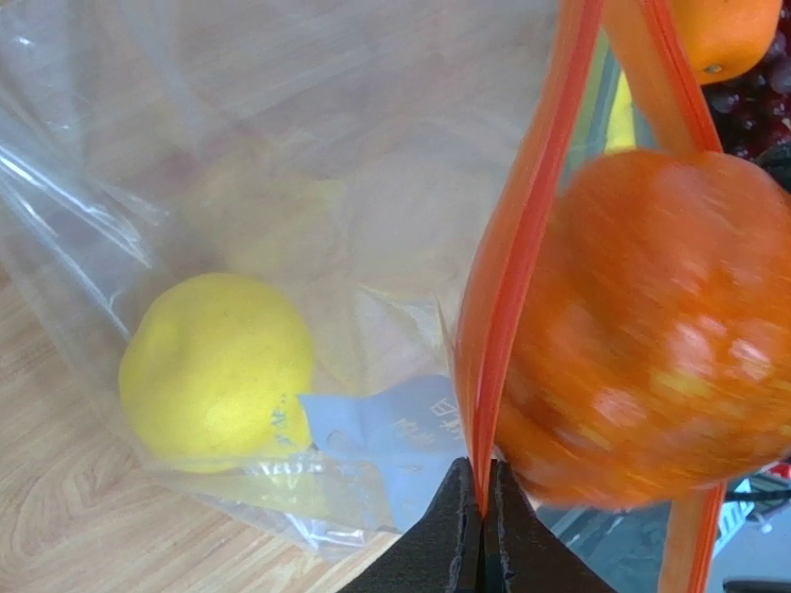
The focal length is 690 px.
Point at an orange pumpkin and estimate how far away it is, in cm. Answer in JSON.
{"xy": [691, 333], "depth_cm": 11.0}
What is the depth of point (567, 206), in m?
0.126
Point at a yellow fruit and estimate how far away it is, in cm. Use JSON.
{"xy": [219, 359], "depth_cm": 24.3}
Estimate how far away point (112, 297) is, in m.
0.272
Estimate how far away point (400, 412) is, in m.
0.364
